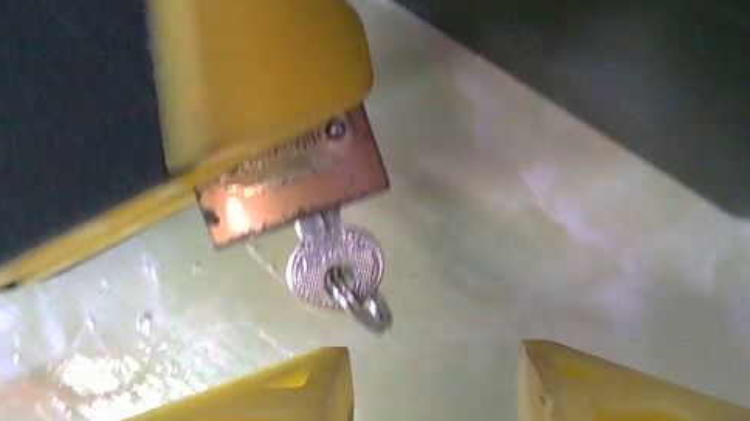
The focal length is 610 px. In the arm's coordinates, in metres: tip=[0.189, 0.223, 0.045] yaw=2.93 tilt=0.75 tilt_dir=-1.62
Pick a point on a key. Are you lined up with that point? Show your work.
Key: at (333, 263)
Where the gripper would land if it went straight down: (458, 361)
Gap right in the image ≈ -0.016 m
Gap up in the image ≈ 0.017 m
Image right, in the arm's axes = (cos(yaw), sin(yaw)) = (cos(2.93), sin(2.93)) = (-0.978, 0.210)
Image up, in the arm's axes = (-sin(yaw), cos(yaw)) = (-0.210, -0.978)
Move = gap right · image right + gap up · image up = -0.016 · (-0.978, 0.210) + 0.017 · (-0.210, -0.978) = (0.012, -0.020) m
Goal = tip + move = (0.189, 0.223) + (0.012, -0.020) = (0.201, 0.203) m
Length of the move = √(0.012² + (-0.020)²) = 0.023 m
Lined up (within 0.02 m)? 0.023 ≥ 0.02, so no
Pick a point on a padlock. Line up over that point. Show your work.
Padlock: at (295, 180)
Where the gripper would land if it went straight down: (458, 361)
Gap right in the image ≈ -0.019 m
Gap up in the image ≈ 0.029 m
Image right, in the arm's axes = (cos(yaw), sin(yaw)) = (cos(2.93), sin(2.93)) = (-0.978, 0.210)
Image up, in the arm's axes = (-sin(yaw), cos(yaw)) = (-0.210, -0.978)
Move = gap right · image right + gap up · image up = -0.019 · (-0.978, 0.210) + 0.029 · (-0.210, -0.978) = (0.012, -0.032) m
Goal = tip + move = (0.189, 0.223) + (0.012, -0.032) = (0.201, 0.191) m
Length of the move = √(0.012² + (-0.032)²) = 0.034 m
Lined up to begin with (within 0.02 m)? 0.034 ≥ 0.02, so no
